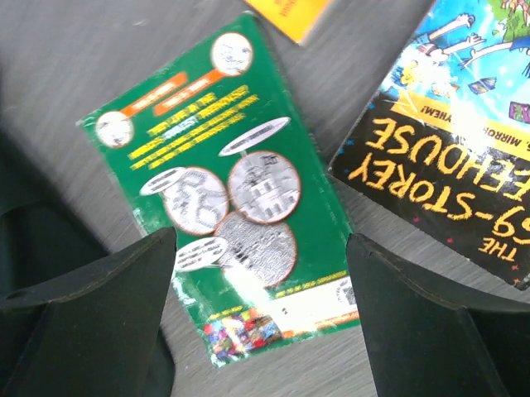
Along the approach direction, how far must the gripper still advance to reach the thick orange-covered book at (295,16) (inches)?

4.3 in

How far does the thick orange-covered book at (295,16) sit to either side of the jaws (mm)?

18 mm right

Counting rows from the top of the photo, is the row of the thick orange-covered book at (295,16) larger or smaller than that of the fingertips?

smaller

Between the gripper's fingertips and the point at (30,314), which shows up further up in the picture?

the gripper's fingertips

